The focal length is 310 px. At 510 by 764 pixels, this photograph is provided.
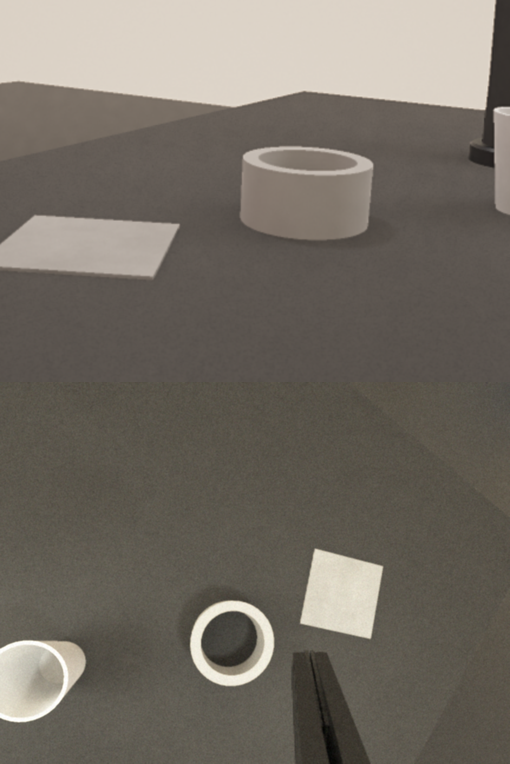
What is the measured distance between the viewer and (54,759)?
1.222 feet

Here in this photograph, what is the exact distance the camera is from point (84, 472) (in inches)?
15.94

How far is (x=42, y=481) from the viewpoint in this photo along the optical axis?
0.395 m

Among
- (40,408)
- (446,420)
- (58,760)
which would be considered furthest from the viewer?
(446,420)

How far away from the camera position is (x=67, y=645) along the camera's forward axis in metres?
0.353

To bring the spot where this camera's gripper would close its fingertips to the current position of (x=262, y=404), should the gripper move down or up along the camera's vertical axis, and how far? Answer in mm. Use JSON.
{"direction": "up", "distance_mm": 280}

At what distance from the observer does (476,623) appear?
48.8cm

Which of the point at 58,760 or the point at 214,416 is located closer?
the point at 58,760

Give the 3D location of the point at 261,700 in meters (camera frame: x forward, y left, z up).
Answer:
(0.421, -0.009, -0.170)

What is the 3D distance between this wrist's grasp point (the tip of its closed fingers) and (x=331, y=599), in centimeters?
32.9

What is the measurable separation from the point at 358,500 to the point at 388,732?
1.112ft

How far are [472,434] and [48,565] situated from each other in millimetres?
1590

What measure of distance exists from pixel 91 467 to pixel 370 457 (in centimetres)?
39.6

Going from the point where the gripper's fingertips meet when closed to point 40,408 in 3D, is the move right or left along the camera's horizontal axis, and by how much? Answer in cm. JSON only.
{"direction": "left", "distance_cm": 29.5}

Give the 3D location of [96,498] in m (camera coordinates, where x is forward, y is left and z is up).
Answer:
(0.405, 0.204, 0.096)

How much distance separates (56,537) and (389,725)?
1.690ft

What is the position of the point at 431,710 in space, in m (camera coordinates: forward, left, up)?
(0.463, -0.259, -0.203)

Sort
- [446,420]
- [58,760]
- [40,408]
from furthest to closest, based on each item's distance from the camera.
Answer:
[446,420], [40,408], [58,760]

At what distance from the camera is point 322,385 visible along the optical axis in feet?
1.557

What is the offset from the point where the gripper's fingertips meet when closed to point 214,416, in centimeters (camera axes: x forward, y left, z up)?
(31.2, 7.9, 25.6)

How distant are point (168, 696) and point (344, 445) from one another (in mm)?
433

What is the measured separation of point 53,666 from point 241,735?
248 millimetres

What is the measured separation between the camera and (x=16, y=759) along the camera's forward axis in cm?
36.6

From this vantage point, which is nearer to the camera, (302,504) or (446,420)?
(302,504)

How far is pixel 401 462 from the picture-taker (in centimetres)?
48.8

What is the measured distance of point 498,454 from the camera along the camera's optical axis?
1.326 metres
